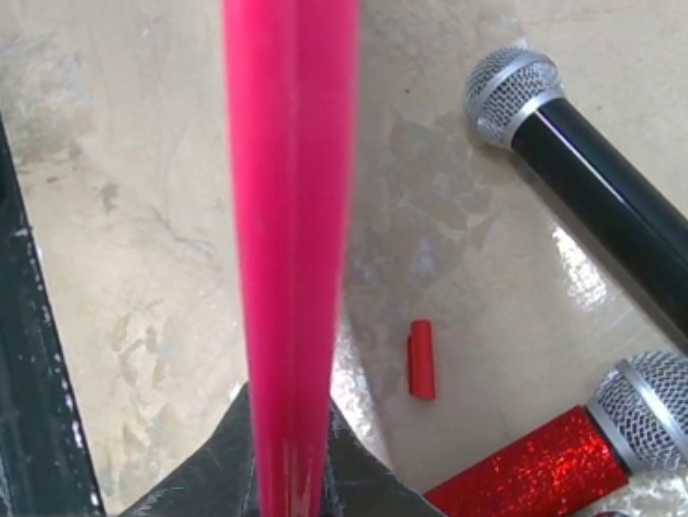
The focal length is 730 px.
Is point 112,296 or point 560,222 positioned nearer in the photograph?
point 560,222

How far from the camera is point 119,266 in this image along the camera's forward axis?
18.85 inches

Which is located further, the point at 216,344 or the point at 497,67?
the point at 216,344

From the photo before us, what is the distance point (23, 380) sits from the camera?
473mm

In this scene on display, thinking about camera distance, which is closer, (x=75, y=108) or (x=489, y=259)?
(x=489, y=259)

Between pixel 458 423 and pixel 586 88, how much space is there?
19.0 cm

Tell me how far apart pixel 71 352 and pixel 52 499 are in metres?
0.10

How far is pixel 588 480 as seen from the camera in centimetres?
30.5

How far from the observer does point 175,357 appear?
0.44 m

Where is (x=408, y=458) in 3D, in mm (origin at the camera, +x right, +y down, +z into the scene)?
(32, 101, 365)

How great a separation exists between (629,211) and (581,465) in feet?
0.38

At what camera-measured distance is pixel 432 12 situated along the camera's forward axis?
45.8cm

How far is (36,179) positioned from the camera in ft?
1.77

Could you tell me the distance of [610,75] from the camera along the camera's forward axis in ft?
1.31

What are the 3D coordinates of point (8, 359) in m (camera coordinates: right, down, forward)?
(-0.230, 0.069, 0.483)

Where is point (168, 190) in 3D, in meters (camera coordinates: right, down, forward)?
(-0.117, -0.045, 0.486)

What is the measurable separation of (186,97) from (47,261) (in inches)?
5.95

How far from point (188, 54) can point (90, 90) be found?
8.7 cm

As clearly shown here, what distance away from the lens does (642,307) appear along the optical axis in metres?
0.35

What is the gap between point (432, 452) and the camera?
36.2 centimetres

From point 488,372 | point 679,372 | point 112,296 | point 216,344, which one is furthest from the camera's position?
point 112,296

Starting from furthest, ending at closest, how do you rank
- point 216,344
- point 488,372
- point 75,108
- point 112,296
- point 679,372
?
point 75,108
point 112,296
point 216,344
point 488,372
point 679,372

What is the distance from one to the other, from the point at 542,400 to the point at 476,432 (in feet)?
0.11
